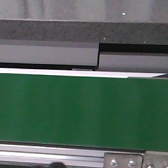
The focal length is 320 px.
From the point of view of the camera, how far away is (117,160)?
298 millimetres

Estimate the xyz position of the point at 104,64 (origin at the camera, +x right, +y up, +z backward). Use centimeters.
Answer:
(3.8, 3.6, -62.3)

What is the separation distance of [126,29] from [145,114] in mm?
250

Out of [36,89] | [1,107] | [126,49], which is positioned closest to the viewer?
[1,107]

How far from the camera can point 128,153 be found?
0.975 feet

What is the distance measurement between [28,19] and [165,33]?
23.4 centimetres

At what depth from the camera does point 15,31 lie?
0.575 m

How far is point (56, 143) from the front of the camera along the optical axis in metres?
0.301

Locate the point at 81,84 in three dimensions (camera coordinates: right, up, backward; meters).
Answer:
(-0.003, 0.000, -0.410)

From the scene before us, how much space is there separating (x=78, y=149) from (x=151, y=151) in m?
0.065

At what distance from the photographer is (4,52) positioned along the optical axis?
1.991ft

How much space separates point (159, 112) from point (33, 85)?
0.151m

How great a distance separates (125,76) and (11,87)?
0.858 ft

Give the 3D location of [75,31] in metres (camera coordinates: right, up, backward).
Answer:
(-0.014, 0.091, -0.575)

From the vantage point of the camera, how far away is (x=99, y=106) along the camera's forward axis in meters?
0.365

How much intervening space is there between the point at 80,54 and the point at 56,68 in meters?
0.055

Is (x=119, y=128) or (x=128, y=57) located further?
(x=128, y=57)

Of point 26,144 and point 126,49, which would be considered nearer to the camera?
point 26,144

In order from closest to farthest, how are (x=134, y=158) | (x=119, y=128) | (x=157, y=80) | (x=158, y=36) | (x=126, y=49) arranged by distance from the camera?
1. (x=134, y=158)
2. (x=119, y=128)
3. (x=157, y=80)
4. (x=158, y=36)
5. (x=126, y=49)

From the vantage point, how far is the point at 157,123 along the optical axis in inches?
13.38

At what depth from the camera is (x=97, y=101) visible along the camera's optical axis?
0.374 meters

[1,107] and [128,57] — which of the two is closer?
[1,107]

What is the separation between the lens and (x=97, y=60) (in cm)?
61.8
